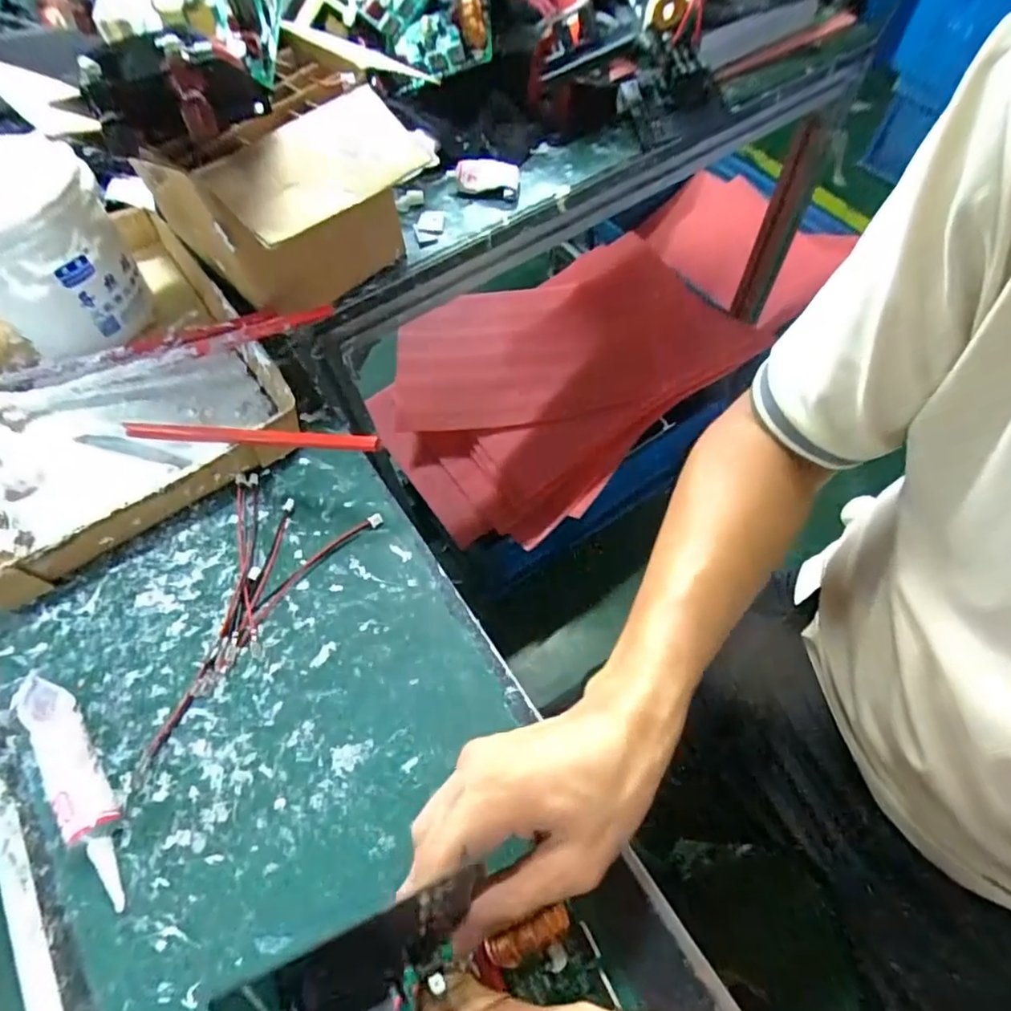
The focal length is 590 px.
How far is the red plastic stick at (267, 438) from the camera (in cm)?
39.4
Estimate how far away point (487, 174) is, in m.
0.53
